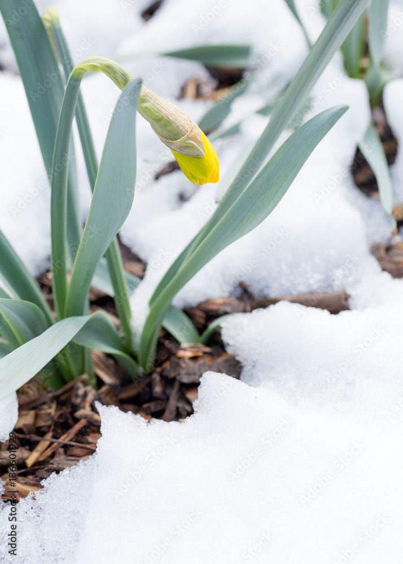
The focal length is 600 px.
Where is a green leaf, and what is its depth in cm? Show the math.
Location: (91, 170)
Endpoints: (55, 23), (130, 346)
Size in pixels = sqrt((130 - 55)^2 + (346 - 23)^2) = 332 px
Physical size ≈ 19.7 cm
Distance from the camera = focal length * physical size / size in pixels = 600 * 19.7 / 332 = 35.6 cm
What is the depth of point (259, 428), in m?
0.332
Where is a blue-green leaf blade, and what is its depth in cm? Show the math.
Location: (108, 196)
Endpoints: (74, 314), (138, 79)
Size in pixels = sqrt((138 - 74)^2 + (314 - 79)^2) = 244 px
Physical size ≈ 11.6 cm
Distance from the camera = focal length * physical size / size in pixels = 600 * 11.6 / 244 = 28.5 cm
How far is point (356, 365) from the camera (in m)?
0.362
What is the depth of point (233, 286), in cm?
46.0
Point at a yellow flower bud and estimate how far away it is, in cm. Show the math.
Location: (164, 123)
Endpoints: (93, 56), (218, 175)
Size in pixels = sqrt((218 - 93)^2 + (175 - 56)^2) = 173 px
Physical size ≈ 7.8 cm
Distance from the camera = focal length * physical size / size in pixels = 600 * 7.8 / 173 = 27.1 cm
